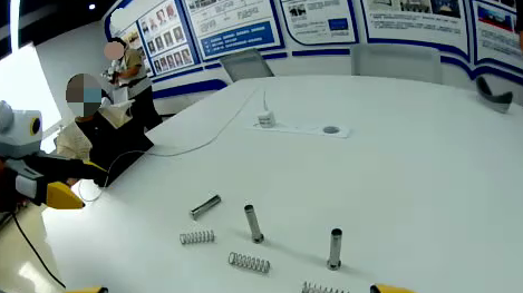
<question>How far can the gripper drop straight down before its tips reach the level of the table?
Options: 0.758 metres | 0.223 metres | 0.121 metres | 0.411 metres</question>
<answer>0.121 metres</answer>
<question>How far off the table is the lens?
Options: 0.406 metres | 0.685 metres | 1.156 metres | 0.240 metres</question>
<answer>0.240 metres</answer>
